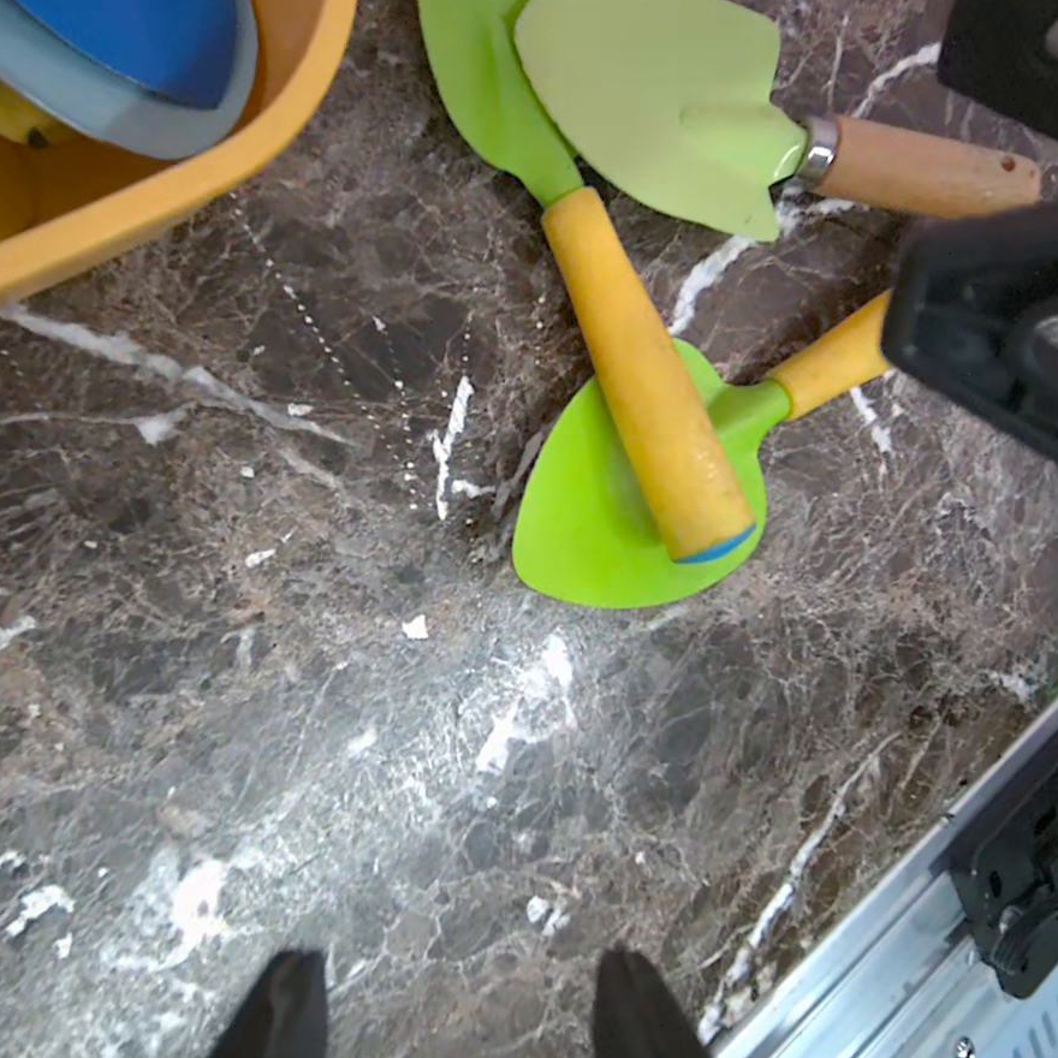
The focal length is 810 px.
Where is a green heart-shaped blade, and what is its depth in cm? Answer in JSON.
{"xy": [649, 61], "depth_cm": 24.1}
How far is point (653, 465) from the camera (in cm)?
22.0
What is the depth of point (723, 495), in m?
0.22
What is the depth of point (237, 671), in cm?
20.5
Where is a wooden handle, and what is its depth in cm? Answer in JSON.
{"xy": [907, 171], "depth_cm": 26.2}
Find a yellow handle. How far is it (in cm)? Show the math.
Position in the image: (666, 432)
Endpoints: (560, 198), (718, 551)
Apparent size = √((718 − 560)² + (551 − 198)²) = 387 px
Actual size ≈ 10.0 cm
Distance from the camera = focal length × actual size / apparent size = 810 × 10.0 / 387 = 20.9 cm
